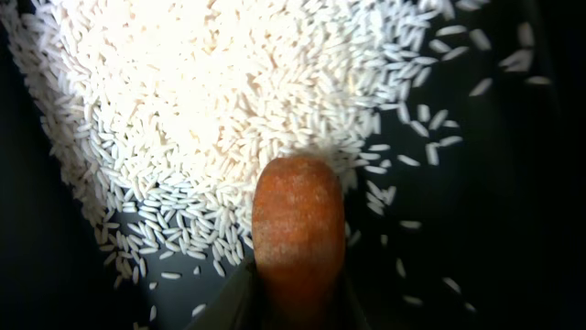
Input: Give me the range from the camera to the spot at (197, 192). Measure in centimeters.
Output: Roughly 10 centimetres.
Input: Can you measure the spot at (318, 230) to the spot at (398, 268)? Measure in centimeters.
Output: It comes to 5 centimetres.
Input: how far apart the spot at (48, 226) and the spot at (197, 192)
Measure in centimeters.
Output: Around 5 centimetres.
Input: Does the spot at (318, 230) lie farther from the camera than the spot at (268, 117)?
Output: nope
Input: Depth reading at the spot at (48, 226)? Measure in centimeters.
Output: The spot at (48, 226) sits about 10 centimetres away.
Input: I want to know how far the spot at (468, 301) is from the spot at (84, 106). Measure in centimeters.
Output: Roughly 15 centimetres in a straight line.
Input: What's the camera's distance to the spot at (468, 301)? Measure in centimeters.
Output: I'd say 10 centimetres.
